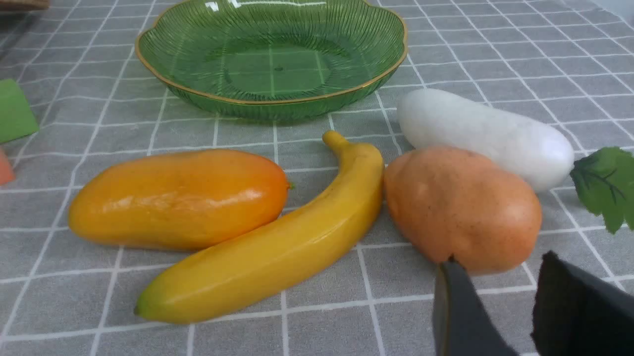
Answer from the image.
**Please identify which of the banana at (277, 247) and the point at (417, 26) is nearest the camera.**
The banana at (277, 247).

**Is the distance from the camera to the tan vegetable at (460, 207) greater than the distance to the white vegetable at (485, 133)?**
nope

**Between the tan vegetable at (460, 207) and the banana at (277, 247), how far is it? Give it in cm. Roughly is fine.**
Close to 10cm.

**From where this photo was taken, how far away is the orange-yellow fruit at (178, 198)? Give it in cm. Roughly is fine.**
Its depth is about 24cm.

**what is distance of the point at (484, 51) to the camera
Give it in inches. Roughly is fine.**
Somewhere near 19in.

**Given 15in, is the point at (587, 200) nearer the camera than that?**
yep

